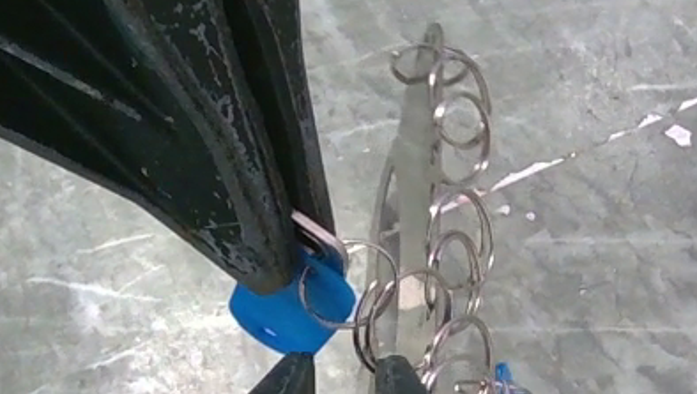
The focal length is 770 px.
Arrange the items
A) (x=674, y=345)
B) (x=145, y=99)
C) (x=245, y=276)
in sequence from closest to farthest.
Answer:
1. (x=145, y=99)
2. (x=245, y=276)
3. (x=674, y=345)

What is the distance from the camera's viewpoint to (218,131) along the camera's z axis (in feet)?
0.358

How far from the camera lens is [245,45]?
0.363ft

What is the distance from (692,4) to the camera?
26.2cm

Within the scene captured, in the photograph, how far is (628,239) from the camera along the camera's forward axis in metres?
0.234

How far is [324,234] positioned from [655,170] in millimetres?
151

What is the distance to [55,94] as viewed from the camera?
0.418ft

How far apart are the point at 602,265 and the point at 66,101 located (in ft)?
0.546

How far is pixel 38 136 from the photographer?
0.414 ft

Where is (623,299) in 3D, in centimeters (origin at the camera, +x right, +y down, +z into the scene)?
(8.3, 3.1, 22.7)

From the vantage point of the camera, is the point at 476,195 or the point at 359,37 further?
the point at 359,37

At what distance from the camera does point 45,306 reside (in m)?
0.272

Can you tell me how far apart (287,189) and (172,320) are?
146 millimetres

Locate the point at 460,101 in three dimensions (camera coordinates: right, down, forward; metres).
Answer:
(0.039, -0.032, 0.266)

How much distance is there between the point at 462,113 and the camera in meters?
0.265

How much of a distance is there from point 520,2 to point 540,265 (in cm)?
9.9

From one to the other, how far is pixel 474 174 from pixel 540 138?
2.5 centimetres

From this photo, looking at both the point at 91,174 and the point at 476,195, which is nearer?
the point at 91,174

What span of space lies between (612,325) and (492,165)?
6.5cm

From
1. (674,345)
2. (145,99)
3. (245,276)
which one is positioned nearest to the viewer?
(145,99)

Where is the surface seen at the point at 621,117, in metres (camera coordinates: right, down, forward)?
(0.089, -0.026, 0.251)

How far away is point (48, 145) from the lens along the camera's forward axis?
0.416ft
